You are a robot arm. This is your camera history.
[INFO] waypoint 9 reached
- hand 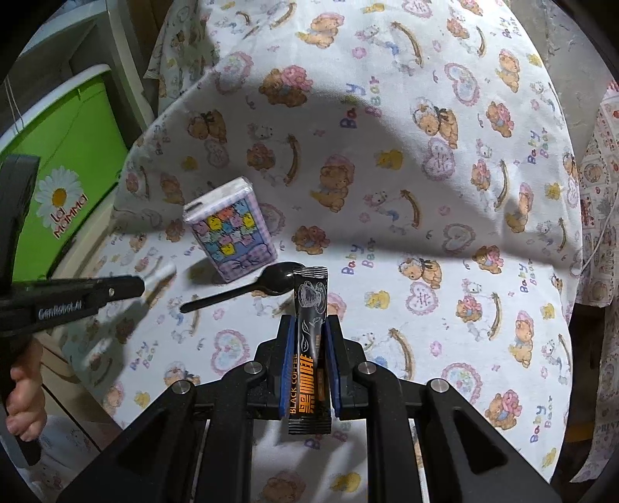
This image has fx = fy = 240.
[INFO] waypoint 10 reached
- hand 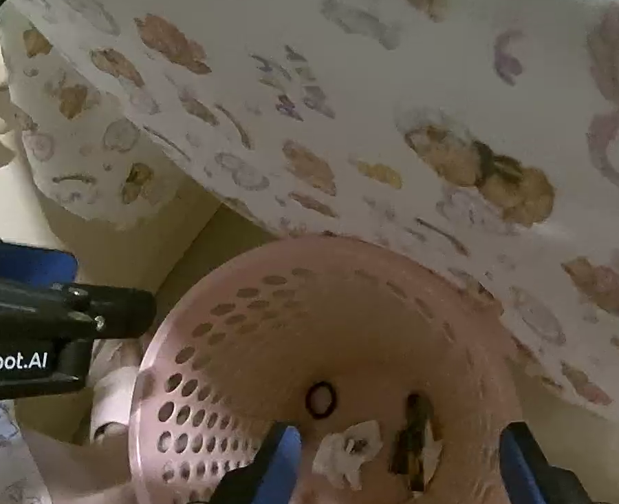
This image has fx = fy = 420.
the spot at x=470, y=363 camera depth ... 23.3 centimetres
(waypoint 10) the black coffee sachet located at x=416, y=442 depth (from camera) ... 37.3 centimetres
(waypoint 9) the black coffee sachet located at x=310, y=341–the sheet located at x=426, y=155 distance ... 12.9 centimetres
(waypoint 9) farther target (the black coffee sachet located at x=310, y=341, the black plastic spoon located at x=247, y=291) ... The black plastic spoon
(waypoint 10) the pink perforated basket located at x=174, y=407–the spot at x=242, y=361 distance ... 7.4 centimetres
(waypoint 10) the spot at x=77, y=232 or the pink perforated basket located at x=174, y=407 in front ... The pink perforated basket located at x=174, y=407
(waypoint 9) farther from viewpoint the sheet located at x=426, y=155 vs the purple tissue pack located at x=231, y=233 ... The purple tissue pack
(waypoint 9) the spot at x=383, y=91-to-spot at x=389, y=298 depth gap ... 5.8 centimetres
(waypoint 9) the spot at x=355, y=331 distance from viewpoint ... 15.7 centimetres
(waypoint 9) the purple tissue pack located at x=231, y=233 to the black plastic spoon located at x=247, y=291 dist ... 5.1 centimetres
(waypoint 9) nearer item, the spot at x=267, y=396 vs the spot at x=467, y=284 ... The spot at x=267, y=396
